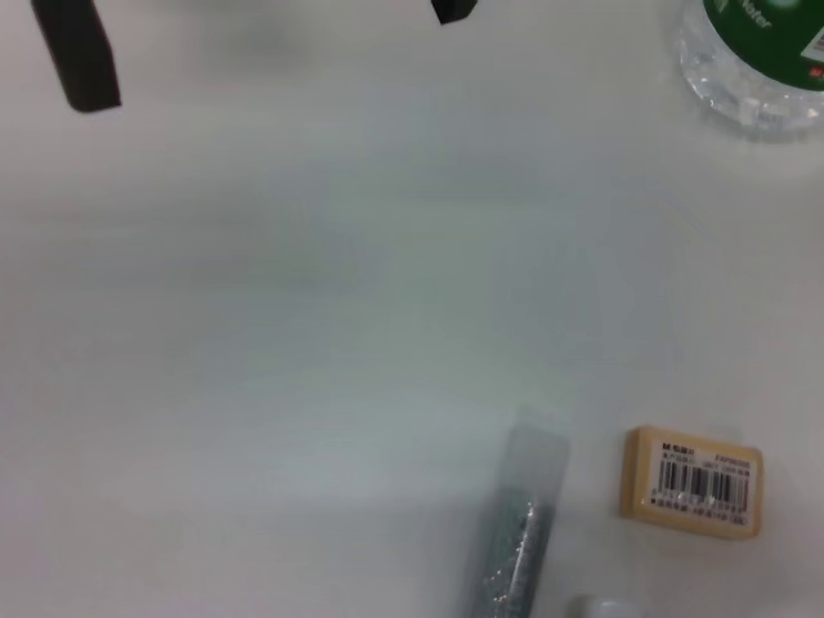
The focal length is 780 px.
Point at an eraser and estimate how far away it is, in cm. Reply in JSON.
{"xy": [692, 478], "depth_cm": 18.7}
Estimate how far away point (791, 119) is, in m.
0.221
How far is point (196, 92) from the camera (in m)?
0.223
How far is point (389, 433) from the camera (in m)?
0.194
